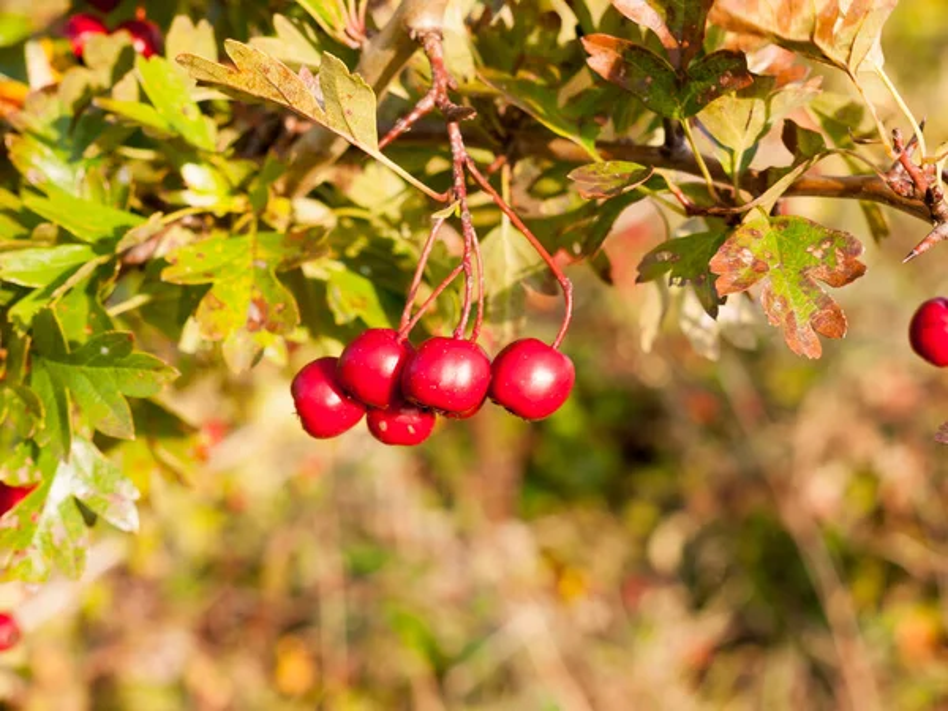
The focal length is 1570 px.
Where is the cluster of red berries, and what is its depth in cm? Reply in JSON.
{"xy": [427, 386], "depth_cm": 17.6}
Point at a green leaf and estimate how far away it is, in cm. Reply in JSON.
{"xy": [304, 94], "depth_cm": 17.5}
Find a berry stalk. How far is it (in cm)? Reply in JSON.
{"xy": [534, 245], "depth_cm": 18.3}
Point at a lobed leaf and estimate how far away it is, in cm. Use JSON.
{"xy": [665, 76], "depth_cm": 18.8}
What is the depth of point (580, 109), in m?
0.20
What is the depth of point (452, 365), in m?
0.18
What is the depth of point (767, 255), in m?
0.18
